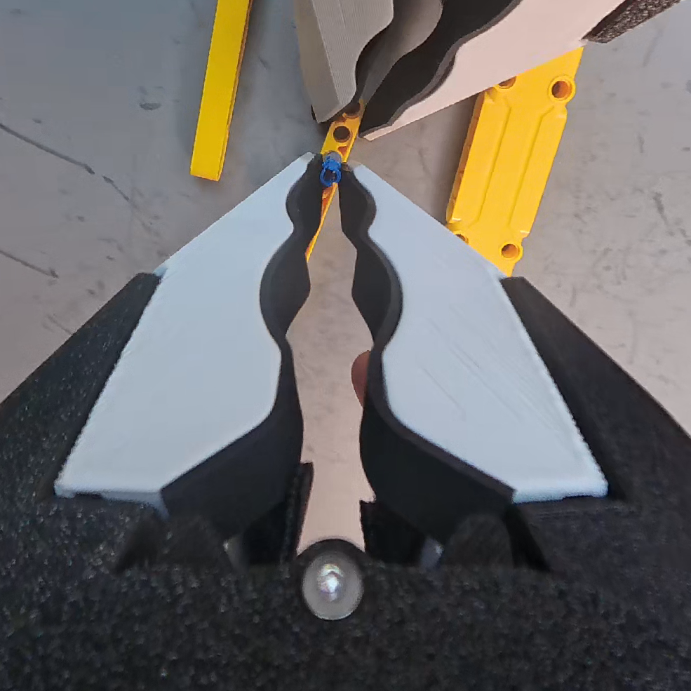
Comparing the slim bar at pixel column 230, row 48 and the spot at pixel column 522, row 365, the smaller distance from the camera belongs to the spot at pixel column 522, row 365.
The spot at pixel column 217, row 323 is at a depth of 8.6cm.
The range from the camera to the spot at pixel column 138, row 113 is 15.1cm.
The estimated depth of the spot at pixel column 562, row 487 from the camera is 6.9cm.
Straight-line distance, the slim bar at pixel column 230, row 48 to the spot at pixel column 138, row 113: 3.5cm.
The spot at pixel column 600, row 186 sits 16.5cm from the camera.
The spot at pixel column 370, row 450 is at a depth of 8.2cm.
